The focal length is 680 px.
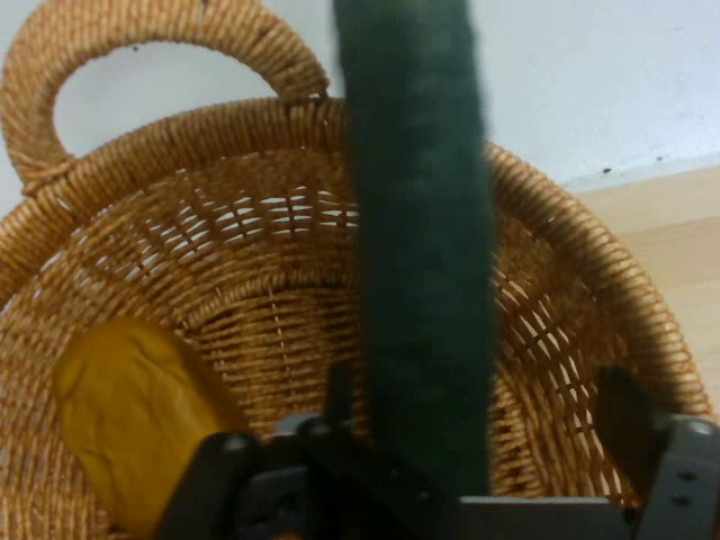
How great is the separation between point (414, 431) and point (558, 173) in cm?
14.2

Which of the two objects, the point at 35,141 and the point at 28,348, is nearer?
the point at 35,141

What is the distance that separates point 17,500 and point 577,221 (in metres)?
0.225

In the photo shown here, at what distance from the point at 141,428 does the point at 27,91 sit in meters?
0.109

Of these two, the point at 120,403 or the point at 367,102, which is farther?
the point at 120,403

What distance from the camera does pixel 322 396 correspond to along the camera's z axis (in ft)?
0.877

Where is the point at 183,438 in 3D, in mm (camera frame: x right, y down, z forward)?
(-56, 53, 215)

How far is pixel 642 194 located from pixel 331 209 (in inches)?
4.90

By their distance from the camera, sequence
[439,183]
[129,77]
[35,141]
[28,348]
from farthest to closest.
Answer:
1. [129,77]
2. [28,348]
3. [35,141]
4. [439,183]

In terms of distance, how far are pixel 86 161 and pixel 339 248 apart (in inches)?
3.83

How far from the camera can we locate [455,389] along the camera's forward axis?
0.192 m

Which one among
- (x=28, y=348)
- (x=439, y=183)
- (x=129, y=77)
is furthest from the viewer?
(x=129, y=77)

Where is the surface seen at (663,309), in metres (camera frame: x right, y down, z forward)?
(0.084, 0.011, 0.190)

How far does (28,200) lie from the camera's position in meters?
0.231

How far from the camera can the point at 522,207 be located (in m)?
0.211

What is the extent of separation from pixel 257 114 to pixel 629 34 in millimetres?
172

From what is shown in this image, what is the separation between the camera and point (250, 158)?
24.1cm

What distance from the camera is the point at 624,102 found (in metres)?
0.286

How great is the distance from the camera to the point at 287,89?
0.213 m

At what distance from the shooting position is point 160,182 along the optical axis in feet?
0.802

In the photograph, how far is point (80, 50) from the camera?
0.193 meters

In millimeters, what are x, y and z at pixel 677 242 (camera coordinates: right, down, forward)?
(123, -10, 265)

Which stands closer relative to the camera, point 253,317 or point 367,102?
point 367,102
